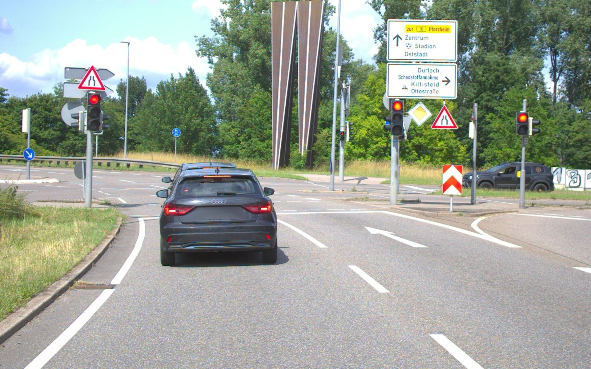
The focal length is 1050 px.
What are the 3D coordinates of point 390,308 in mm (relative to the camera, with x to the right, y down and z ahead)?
(1005, 1322, 10980)

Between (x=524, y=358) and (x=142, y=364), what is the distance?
9.93ft

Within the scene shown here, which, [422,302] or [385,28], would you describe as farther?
[385,28]

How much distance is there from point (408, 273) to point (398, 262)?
1380 millimetres

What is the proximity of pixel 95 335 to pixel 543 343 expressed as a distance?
12.9 ft

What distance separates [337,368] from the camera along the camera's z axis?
25.9ft

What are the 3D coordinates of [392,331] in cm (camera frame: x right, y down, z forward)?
(89, 135, 950)

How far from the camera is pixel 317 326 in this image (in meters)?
9.85

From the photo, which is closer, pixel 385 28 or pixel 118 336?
pixel 118 336

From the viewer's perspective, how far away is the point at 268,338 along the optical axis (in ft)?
30.0

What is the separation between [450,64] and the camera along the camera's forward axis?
1308 inches

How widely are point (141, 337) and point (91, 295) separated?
9.71 feet

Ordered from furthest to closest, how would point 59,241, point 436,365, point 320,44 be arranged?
point 320,44
point 59,241
point 436,365

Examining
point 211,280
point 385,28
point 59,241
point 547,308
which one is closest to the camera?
point 547,308

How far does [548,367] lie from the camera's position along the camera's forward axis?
316 inches

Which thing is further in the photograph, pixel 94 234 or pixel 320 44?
pixel 320 44

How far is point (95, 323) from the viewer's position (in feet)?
33.1

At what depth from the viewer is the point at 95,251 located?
1640 cm

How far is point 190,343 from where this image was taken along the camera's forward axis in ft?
29.6

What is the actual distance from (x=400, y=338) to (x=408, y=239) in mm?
10826

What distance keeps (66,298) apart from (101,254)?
16.3 feet

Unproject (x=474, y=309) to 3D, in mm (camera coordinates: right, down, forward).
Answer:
(1905, 1348, 11108)

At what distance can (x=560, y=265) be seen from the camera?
1562cm
